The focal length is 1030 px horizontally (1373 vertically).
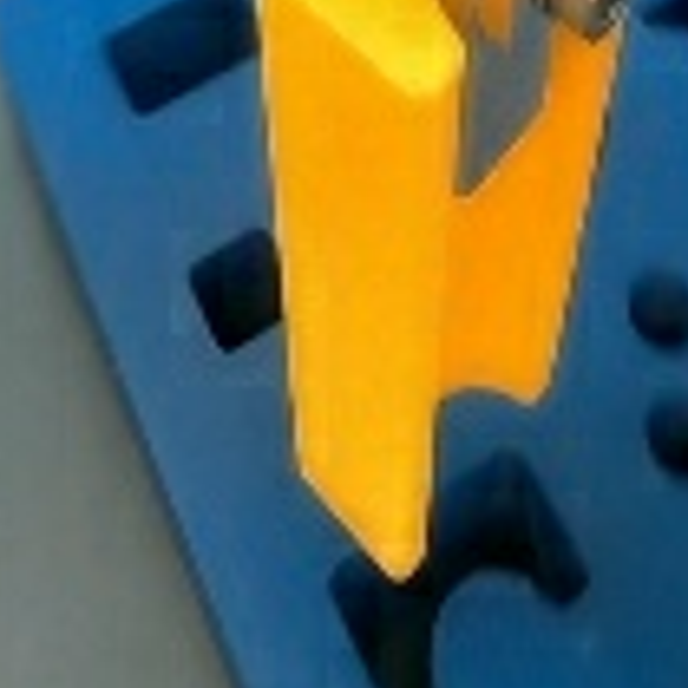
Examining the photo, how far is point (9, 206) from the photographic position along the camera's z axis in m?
0.332

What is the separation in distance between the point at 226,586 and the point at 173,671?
0.053 metres

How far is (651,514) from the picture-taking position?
0.750 feet

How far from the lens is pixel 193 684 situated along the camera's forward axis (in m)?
0.265

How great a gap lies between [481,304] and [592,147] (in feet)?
0.107

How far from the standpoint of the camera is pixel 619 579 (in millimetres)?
223

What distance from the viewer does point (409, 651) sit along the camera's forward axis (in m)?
0.257

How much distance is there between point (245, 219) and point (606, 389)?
9.6 cm

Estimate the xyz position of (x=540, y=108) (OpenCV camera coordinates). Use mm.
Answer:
(27, -24, 137)

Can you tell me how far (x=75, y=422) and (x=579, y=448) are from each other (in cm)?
14.6

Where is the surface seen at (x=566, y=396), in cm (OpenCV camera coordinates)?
(5.3, 0.9, 24.1)

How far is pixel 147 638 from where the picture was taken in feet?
0.888

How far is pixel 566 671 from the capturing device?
21.4cm

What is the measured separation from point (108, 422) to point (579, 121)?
0.597ft

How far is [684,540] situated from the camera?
22.6 centimetres

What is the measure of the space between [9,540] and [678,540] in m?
0.175

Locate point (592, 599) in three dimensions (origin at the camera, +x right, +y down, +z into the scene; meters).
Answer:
(0.054, 0.041, 0.221)

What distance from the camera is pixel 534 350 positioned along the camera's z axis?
0.191 metres
